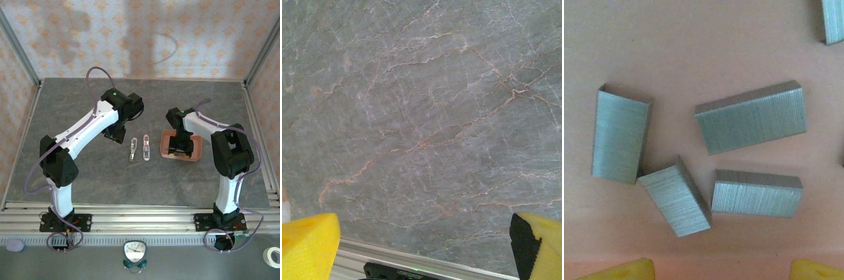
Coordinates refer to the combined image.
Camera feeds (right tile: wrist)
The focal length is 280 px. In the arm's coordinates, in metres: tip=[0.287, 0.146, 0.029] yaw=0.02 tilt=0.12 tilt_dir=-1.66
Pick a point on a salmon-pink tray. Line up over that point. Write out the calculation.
Salmon-pink tray: at (704, 57)
Spot straight below the gripper: (723, 244)
Offset right in the picture ≈ -0.005 m
Offset up in the picture ≈ 0.066 m
Picture right, in the arm's axes = (cos(yaw), sin(yaw)) = (cos(0.02), sin(0.02)) = (1.000, 0.020)
Picture up, in the arm's axes = (-sin(yaw), cos(yaw)) = (-0.020, 1.000)
Move = offset right × picture right + offset up × picture up = -0.005 × (1.000, 0.020) + 0.066 × (-0.020, 1.000) = (-0.006, 0.066) m
New position = tip + move = (0.287, 0.146) + (-0.006, 0.066) = (0.281, 0.212) m
Length of the move = √((-0.006)² + 0.066²) = 0.066 m
Already lined up (within 0.02 m)? 0.066 ≥ 0.02, so no
